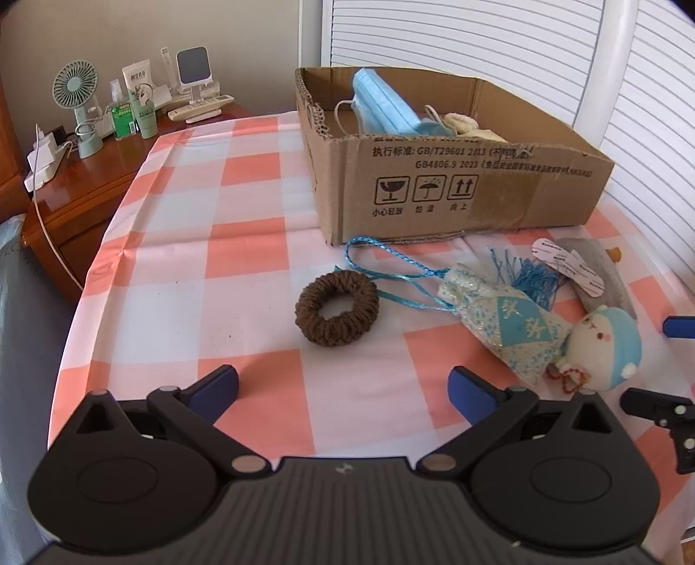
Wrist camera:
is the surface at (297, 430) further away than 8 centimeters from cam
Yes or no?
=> Yes.
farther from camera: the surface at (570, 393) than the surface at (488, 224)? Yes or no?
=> No.
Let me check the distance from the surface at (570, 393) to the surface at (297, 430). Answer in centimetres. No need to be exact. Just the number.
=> 15
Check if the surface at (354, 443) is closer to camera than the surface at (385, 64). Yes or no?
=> Yes.
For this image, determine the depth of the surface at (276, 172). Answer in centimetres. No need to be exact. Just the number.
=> 28
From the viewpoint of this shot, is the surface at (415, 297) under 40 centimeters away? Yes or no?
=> Yes.
